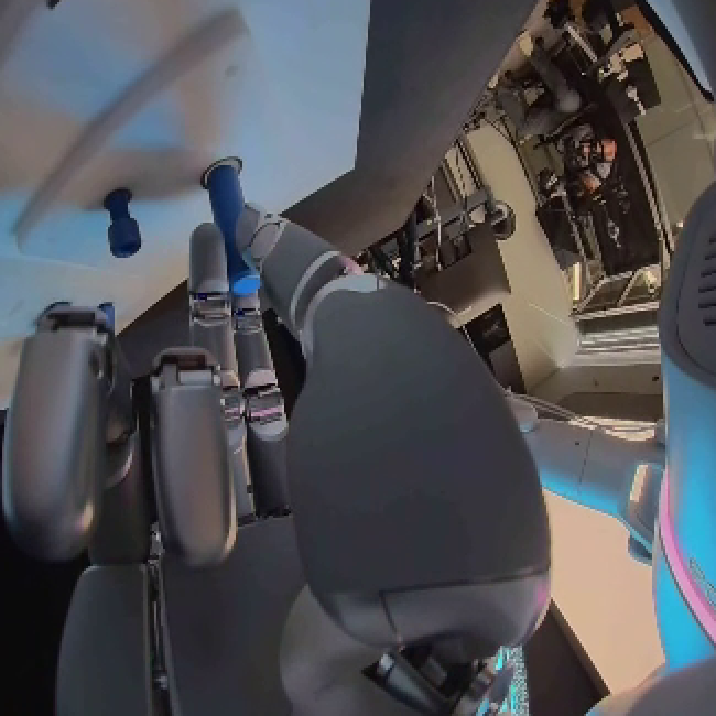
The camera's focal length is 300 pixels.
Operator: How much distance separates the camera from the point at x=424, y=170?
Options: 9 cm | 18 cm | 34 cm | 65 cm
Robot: 34 cm
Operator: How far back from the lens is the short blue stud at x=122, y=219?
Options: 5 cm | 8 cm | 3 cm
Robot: 8 cm
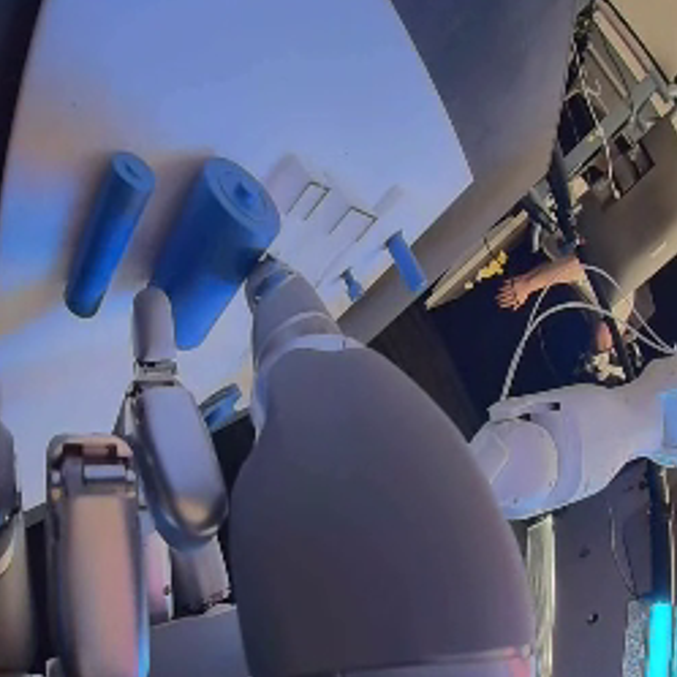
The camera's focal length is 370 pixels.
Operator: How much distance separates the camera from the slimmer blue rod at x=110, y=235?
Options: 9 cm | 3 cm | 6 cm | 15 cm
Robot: 9 cm
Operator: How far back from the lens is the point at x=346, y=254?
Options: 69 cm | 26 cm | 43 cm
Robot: 26 cm
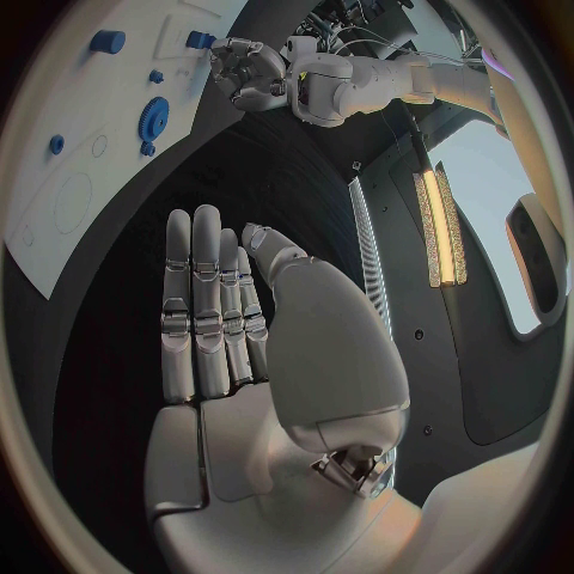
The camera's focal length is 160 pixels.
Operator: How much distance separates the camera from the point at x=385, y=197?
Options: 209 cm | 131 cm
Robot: 209 cm
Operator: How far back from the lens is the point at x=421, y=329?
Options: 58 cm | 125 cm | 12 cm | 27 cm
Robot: 125 cm
